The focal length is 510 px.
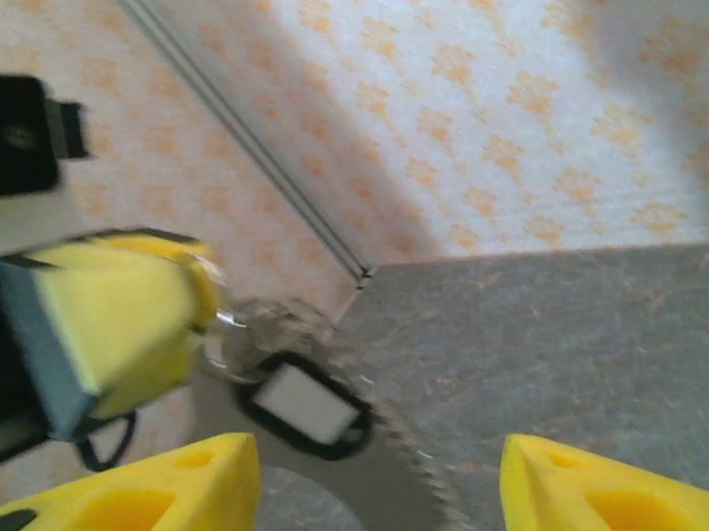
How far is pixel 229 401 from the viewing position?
141mm

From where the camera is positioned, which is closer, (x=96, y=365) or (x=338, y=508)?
(x=96, y=365)

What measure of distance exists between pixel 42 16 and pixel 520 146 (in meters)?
0.671

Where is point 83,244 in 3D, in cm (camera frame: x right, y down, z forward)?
(-8.9, -0.7, 17.2)

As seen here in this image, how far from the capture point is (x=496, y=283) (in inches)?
27.72

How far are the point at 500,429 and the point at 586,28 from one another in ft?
1.302

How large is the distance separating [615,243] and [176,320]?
0.601m

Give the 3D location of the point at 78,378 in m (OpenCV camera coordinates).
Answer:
(-0.074, 0.030, 0.140)

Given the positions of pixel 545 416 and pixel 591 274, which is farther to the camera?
pixel 591 274

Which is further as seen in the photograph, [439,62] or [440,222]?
[440,222]

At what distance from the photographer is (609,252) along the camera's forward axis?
612 mm

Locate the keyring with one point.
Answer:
(303, 405)

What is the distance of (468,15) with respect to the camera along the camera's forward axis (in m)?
0.512

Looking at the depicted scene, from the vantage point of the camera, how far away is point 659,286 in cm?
52.8

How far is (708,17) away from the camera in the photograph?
0.393m

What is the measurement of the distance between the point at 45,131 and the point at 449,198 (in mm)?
601

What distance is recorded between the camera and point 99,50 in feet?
2.507

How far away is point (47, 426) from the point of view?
180 millimetres
